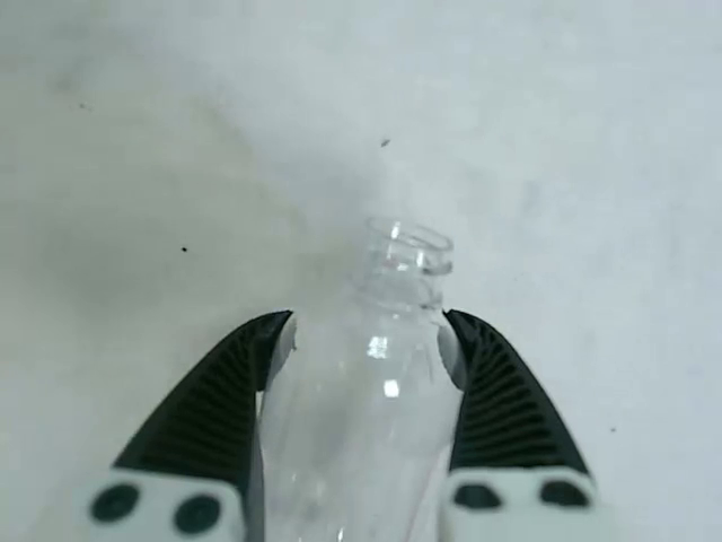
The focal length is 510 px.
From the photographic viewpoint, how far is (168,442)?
3.45 inches

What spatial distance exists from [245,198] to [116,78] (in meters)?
0.039

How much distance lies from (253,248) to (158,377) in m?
0.049

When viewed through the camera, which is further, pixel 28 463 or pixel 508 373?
pixel 28 463

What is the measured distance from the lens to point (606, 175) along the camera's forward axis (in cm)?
13.6

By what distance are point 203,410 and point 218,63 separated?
0.078m

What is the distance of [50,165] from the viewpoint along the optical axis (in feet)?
0.404

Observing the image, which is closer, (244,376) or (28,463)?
(244,376)

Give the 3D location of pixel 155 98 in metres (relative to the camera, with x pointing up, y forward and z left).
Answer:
(0.041, 0.120, 0.050)

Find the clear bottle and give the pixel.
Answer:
(382, 390)

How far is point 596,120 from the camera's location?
5.18 inches

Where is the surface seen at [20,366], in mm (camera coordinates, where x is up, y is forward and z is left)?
(-27, 142, 97)

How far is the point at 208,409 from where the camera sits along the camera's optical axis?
0.096 meters

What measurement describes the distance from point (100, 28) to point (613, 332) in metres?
0.157

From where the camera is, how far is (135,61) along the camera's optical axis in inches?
4.62

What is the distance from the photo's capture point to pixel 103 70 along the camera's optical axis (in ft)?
0.386

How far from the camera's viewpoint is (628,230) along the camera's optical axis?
14.2cm

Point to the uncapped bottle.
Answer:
(406,258)
